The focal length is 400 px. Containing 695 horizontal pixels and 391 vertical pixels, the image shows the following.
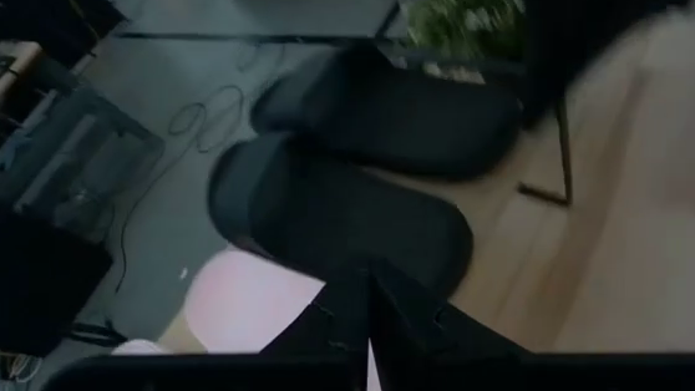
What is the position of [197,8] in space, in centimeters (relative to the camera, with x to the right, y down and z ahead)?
(-135.1, -168.6, 359.0)

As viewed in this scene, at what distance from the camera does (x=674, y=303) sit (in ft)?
1.073

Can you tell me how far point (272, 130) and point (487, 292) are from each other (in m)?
0.254

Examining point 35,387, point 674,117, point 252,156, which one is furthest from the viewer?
point 35,387

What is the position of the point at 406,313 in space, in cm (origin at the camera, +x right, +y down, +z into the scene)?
(1.0, 2.1, 7.2)

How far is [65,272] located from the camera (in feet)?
6.218

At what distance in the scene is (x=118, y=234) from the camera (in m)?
2.301

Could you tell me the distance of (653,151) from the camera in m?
0.395

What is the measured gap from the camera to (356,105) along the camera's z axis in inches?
13.37

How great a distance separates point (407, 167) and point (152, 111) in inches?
121.54

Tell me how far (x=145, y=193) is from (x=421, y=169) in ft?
8.133

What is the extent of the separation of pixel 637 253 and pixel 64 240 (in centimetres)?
225.2

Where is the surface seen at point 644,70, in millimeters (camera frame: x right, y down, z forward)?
(315, -133, 442)

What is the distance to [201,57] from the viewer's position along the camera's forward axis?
9.940 feet

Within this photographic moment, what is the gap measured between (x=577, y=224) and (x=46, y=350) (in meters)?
2.304

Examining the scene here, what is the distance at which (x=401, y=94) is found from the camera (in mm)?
328

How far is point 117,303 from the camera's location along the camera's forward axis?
199.4cm

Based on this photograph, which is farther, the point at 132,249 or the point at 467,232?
the point at 132,249

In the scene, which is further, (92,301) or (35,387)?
(92,301)

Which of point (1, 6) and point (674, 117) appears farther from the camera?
point (1, 6)

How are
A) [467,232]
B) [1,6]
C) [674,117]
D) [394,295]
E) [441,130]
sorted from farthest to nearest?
[1,6], [674,117], [441,130], [467,232], [394,295]

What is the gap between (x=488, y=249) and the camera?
41.4 centimetres

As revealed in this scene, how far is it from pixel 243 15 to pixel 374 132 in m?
3.187
